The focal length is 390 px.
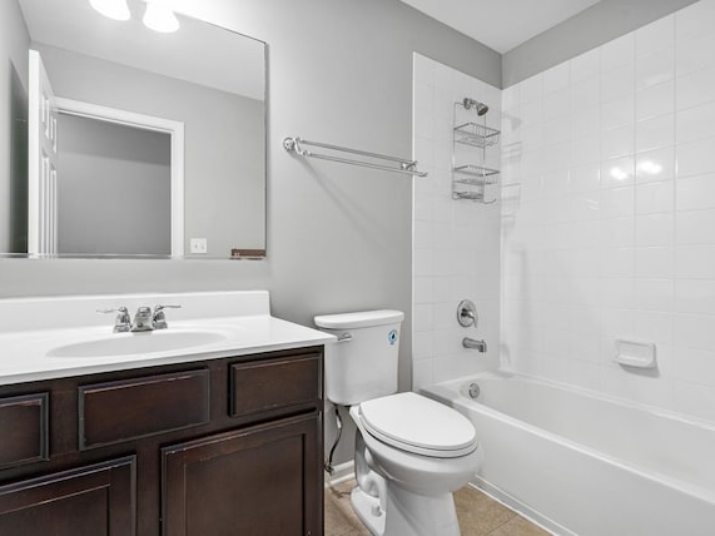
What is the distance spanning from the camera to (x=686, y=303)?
5.80ft

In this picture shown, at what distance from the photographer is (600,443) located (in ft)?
6.38

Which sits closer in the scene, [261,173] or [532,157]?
[261,173]

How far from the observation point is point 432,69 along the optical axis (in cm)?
218

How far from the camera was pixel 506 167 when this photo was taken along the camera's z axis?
8.27ft

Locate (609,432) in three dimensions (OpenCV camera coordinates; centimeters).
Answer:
(123, 80, 192)

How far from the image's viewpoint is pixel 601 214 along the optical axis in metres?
2.06

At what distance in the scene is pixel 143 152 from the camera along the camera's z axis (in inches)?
54.8

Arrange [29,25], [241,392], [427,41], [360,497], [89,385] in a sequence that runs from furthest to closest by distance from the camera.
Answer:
1. [427,41]
2. [360,497]
3. [29,25]
4. [241,392]
5. [89,385]

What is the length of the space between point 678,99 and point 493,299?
1.34 meters

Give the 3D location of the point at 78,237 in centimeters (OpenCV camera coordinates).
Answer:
(-91, -10, 128)

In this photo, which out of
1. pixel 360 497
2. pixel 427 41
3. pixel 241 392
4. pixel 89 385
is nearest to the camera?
pixel 89 385

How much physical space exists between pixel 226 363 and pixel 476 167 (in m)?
1.86

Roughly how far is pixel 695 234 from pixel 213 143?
2086mm

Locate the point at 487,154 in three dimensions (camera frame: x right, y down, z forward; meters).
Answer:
(0.81, -0.71, 2.46)

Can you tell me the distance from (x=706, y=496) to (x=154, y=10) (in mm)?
2413

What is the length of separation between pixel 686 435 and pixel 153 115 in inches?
98.6

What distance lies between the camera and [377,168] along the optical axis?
6.42 ft

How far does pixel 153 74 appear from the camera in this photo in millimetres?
1419

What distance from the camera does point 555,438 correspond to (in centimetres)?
156

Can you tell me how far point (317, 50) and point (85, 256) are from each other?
4.17 ft

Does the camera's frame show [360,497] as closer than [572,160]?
Yes

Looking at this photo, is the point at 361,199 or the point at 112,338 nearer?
the point at 112,338
